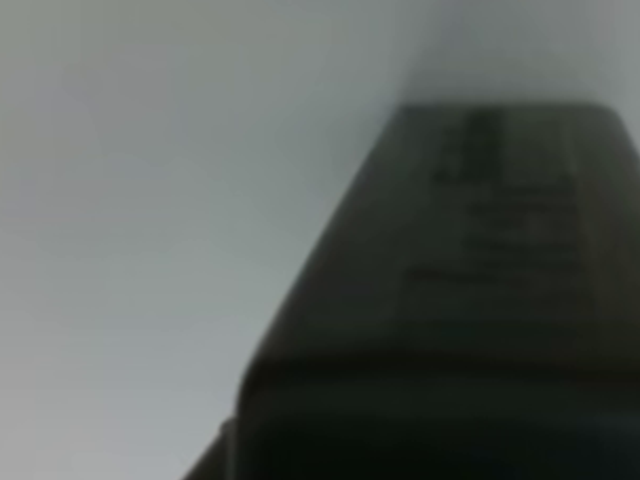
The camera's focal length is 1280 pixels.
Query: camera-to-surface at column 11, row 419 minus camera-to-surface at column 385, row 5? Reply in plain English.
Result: About 3.0 centimetres further away.
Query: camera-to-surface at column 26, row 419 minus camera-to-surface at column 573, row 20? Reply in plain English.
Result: About 3.3 centimetres further away.
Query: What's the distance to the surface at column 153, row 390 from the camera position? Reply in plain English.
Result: Depth: 20.3 centimetres.
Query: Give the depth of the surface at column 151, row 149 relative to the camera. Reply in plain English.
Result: The surface at column 151, row 149 sits about 19.1 centimetres away.
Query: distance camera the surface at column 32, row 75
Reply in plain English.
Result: 19.1 centimetres.
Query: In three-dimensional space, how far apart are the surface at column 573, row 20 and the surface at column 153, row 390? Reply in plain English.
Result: I'd say 8.5 centimetres.
